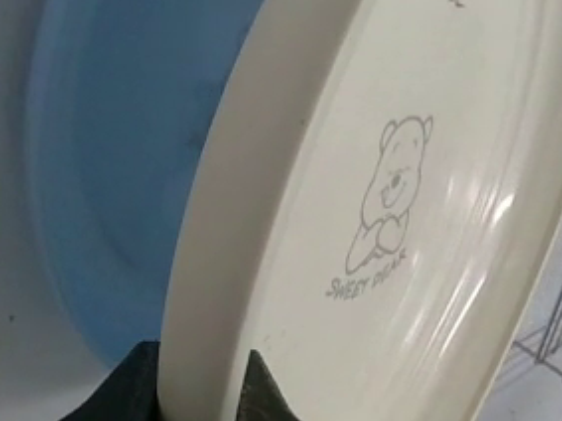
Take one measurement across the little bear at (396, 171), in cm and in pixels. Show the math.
Physical size ≈ 3.7 cm
Opposite edges: (372, 259), (411, 117)
Apparent size = √((411 - 372)² + (259 - 117)²) = 147 px
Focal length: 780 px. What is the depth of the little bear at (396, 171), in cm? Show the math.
Depth = focal length · physical size / apparent size = 780 · 3.7 / 147 = 19.6 cm
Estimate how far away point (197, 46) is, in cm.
22.8
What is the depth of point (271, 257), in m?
0.096
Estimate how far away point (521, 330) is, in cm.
62.6
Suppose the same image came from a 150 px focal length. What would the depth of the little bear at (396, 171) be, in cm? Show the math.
Depth = focal length · physical size / apparent size = 150 · 3.7 / 147 = 3.8 cm
